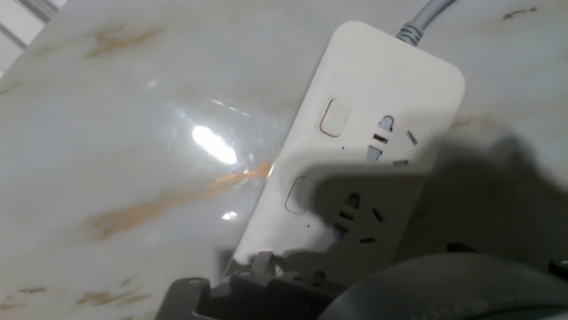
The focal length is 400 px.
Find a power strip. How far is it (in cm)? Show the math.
Position in the image: (385, 93)
Opposite edges: (287, 137), (418, 195)
Size in the image = √((418 - 287)² + (195 - 137)²) = 143 px
Physical size ≈ 8.2 cm
Depth = focal length × physical size / size in the image = 400 × 8.2 / 143 = 22.9 cm
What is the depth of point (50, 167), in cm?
23.8
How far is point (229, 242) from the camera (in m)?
0.25
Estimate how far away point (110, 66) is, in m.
0.24
